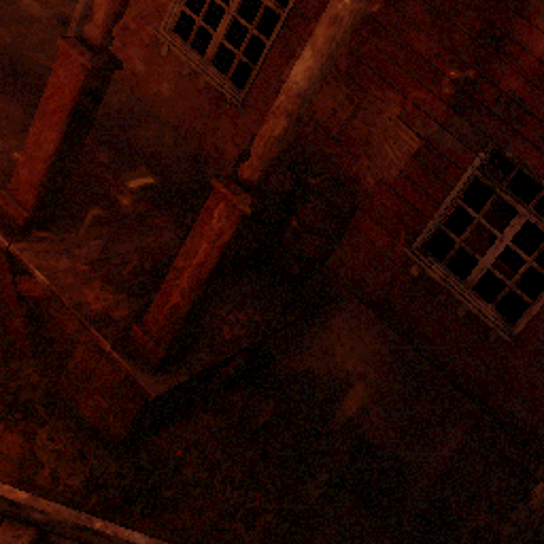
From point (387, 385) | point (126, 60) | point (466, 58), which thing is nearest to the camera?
point (466, 58)

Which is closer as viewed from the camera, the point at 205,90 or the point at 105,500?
the point at 105,500

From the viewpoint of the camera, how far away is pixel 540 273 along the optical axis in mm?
6477

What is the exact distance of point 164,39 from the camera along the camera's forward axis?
8214 mm

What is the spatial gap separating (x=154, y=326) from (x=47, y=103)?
188 cm

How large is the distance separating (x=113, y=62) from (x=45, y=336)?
2.51m

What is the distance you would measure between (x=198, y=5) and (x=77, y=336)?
4.21m

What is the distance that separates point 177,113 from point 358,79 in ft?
8.24

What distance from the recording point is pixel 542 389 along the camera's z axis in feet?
21.6

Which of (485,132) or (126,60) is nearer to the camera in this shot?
(485,132)

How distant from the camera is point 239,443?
6381mm

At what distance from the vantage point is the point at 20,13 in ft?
29.6

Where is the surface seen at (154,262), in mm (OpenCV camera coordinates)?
(-1001, -110, 6526)

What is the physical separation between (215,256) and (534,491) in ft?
15.8

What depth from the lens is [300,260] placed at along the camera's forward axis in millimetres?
7097

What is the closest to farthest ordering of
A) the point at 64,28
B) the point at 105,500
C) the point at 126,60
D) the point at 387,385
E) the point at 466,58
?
1. the point at 105,500
2. the point at 466,58
3. the point at 387,385
4. the point at 126,60
5. the point at 64,28

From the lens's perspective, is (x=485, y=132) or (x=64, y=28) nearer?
(x=485, y=132)

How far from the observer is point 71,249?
6178mm

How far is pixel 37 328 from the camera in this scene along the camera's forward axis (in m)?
6.50

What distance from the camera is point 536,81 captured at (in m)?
5.91

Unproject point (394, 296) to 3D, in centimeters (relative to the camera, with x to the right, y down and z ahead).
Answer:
(138, 25, 735)

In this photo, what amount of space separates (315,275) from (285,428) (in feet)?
5.49

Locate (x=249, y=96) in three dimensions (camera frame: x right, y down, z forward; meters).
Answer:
(-0.19, -2.01, 7.83)
